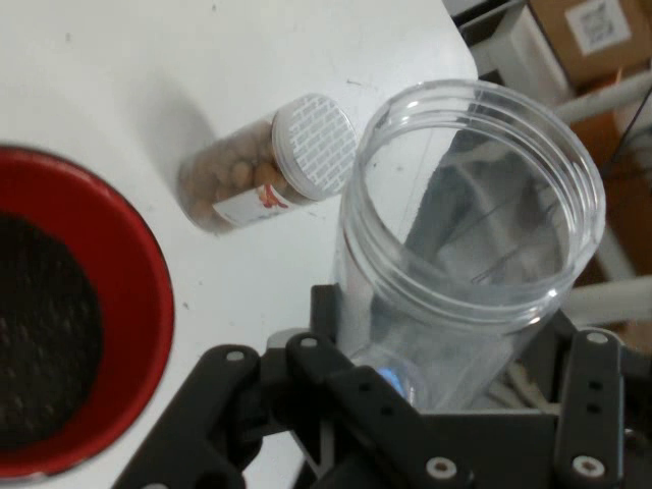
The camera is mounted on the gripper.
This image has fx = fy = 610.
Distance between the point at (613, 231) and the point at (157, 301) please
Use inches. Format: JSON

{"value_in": 47.3}

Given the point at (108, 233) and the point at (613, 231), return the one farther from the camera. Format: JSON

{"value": "point at (613, 231)"}

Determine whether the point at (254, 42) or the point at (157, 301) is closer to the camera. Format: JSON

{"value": "point at (157, 301)"}

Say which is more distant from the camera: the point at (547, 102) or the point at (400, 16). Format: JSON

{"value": "point at (547, 102)"}

